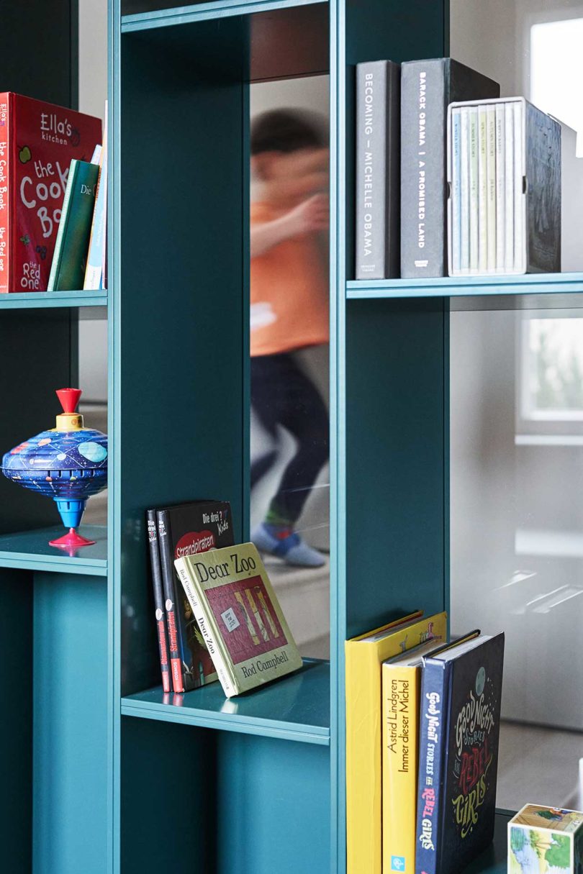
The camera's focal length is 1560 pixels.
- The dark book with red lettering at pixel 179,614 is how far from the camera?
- 168.6 cm
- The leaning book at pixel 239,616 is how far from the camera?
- 170.8 cm
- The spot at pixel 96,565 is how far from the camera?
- 168.7 cm
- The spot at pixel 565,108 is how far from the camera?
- 198.1 cm
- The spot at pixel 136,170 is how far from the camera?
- 168.4 cm
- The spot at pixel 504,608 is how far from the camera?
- 202.4 cm
